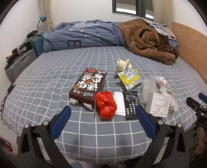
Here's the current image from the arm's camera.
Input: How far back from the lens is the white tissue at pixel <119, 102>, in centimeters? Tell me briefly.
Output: Roughly 26.0 cm from the viewpoint.
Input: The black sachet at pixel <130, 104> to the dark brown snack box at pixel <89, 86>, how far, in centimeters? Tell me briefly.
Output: Looks like 15.0 cm.
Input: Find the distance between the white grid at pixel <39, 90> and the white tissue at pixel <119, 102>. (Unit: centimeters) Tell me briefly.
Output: Roughly 37.1 cm in a straight line.
